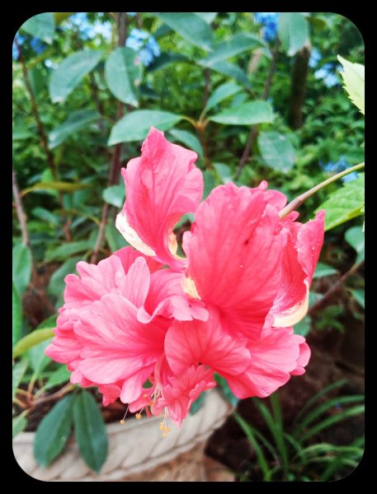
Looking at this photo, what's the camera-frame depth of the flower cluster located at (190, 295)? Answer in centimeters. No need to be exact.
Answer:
30 centimeters
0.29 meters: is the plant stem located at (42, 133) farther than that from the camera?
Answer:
yep
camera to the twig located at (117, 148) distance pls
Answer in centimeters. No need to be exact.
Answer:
56 centimeters
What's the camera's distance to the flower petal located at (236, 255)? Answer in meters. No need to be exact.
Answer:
0.29 meters
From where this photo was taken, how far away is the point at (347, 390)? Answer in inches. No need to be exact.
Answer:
30 inches
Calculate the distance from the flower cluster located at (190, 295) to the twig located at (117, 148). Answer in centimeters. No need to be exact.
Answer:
28 centimeters
